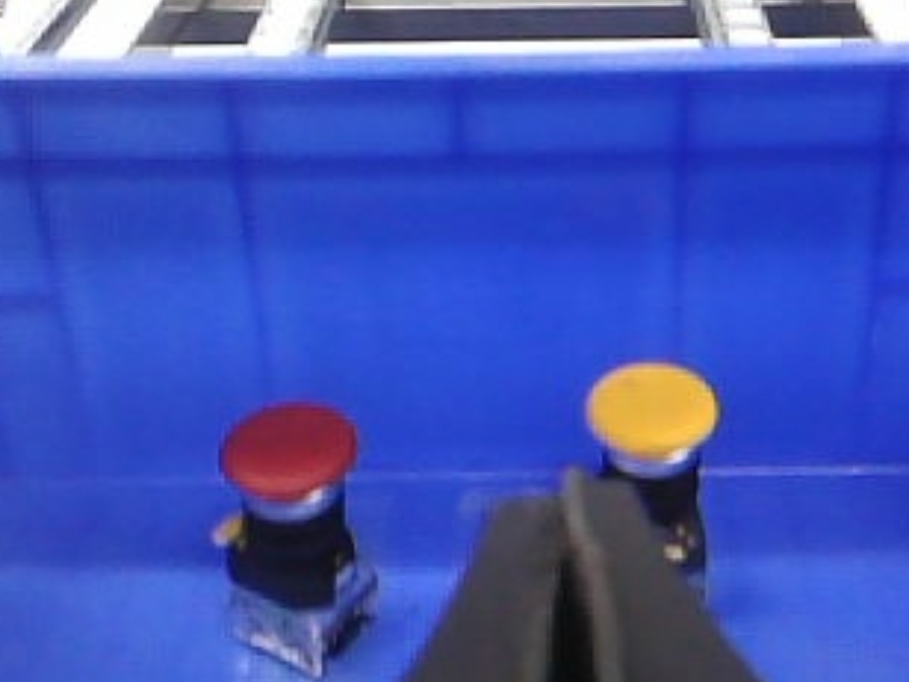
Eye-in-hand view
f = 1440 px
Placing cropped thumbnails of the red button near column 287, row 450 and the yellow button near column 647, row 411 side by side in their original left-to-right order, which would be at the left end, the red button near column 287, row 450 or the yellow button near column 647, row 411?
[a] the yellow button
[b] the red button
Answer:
b
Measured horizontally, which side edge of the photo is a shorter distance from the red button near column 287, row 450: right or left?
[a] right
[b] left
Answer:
b
